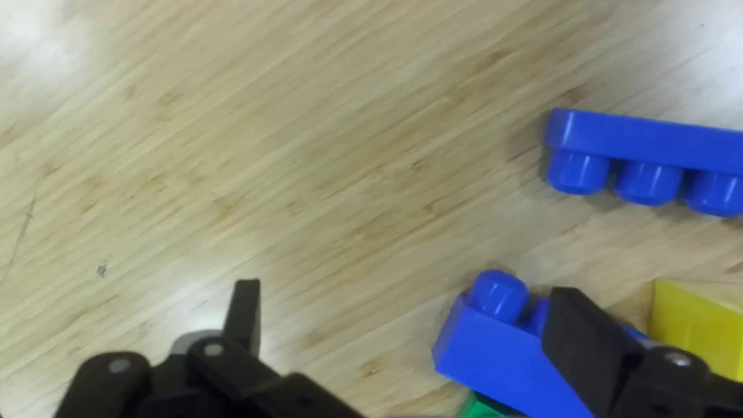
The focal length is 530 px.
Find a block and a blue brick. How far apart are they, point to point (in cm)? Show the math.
Block: at (658, 150), depth: about 23.2 cm
Blue brick: at (488, 355), depth: about 25.9 cm
Difference across the image: about 11.6 cm
Depth difference = 25.9 - 23.2 = 2.7 cm
Distance = sqrt(difference across the image^2 + depth difference^2) = sqrt(11.6^2 + 2.7^2) = 11.9 cm
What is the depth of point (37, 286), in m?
0.343
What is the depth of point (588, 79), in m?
0.266
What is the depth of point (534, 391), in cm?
25.8
